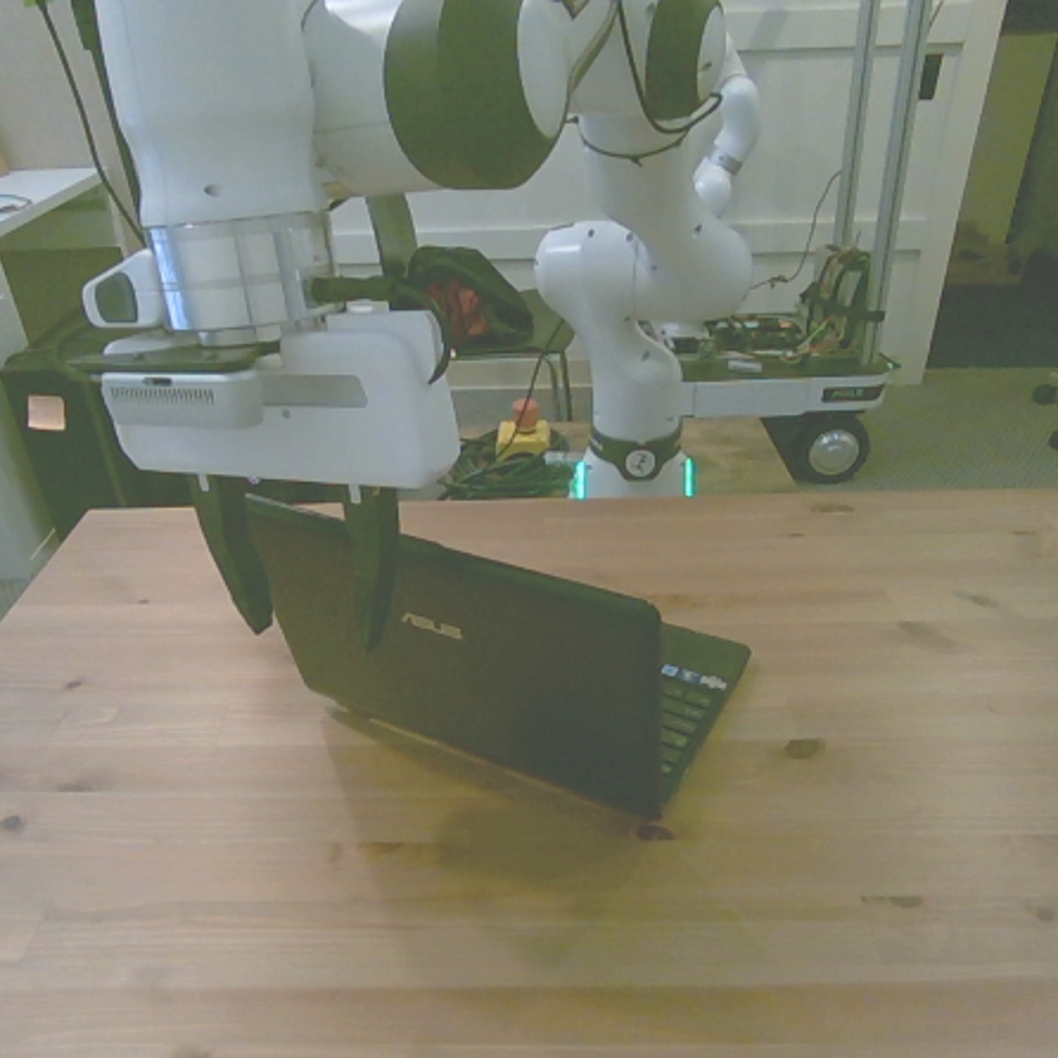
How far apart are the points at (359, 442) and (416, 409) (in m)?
0.037
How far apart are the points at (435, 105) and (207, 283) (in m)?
0.127
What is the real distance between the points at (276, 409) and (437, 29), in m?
0.181
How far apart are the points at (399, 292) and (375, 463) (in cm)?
7.8
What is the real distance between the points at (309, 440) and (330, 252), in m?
0.088
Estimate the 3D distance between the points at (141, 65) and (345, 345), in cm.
13.4
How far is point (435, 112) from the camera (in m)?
0.408
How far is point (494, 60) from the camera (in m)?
0.398
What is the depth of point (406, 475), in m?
0.426
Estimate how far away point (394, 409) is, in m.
0.414
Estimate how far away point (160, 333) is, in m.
0.447
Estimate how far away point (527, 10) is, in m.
0.403
